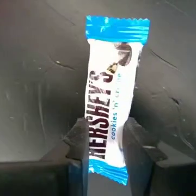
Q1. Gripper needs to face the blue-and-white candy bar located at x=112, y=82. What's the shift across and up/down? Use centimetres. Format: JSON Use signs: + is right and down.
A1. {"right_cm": 0.1, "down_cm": -3.0}

